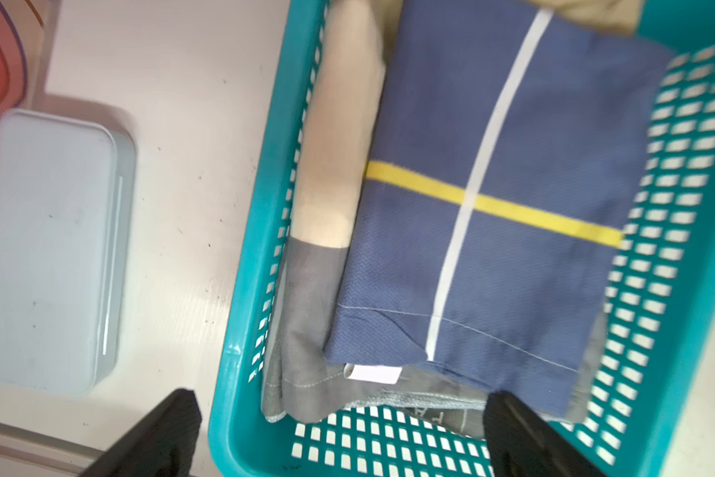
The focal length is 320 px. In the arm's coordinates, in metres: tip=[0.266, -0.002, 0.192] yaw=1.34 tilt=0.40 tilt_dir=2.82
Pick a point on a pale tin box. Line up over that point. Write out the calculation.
Pale tin box: pixel (49, 248)
Going straight down, the gripper lands at: (333, 314)
Gap right in the image ≈ -0.213 m
Gap up in the image ≈ 0.028 m
Image right, in the arm's axes = (cos(yaw), sin(yaw)) = (cos(1.34), sin(1.34)) = (0.229, 0.973)
Image up, in the arm's axes = (-sin(yaw), cos(yaw)) = (-0.973, 0.229)
Move = gap right × image right + gap up × image up = -0.213 × (0.229, 0.973) + 0.028 × (-0.973, 0.229) = (-0.076, -0.201) m
New position = tip + move = (0.266, -0.002) + (-0.076, -0.201) = (0.190, -0.203) m
Length of the move = √((-0.076)² + (-0.201)²) = 0.215 m
Already lined up (within 0.02 m)? 0.215 ≥ 0.02, so no
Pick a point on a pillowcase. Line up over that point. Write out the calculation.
Pillowcase: pixel (500, 195)
Going straight down, the gripper lands at: (333, 314)
Gap right in the image ≈ 0.103 m
Gap up in the image ≈ 0.062 m
Image right, in the arm's axes = (cos(yaw), sin(yaw)) = (cos(1.34), sin(1.34)) = (0.229, 0.973)
Image up, in the arm's axes = (-sin(yaw), cos(yaw)) = (-0.973, 0.229)
Move = gap right × image right + gap up × image up = 0.103 × (0.229, 0.973) + 0.062 × (-0.973, 0.229) = (-0.037, 0.114) m
New position = tip + move = (0.266, -0.002) + (-0.037, 0.114) = (0.229, 0.112) m
Length of the move = √((-0.037)² + 0.114²) = 0.120 m
Already lined up (within 0.02 m)? 0.120 ≥ 0.02, so no
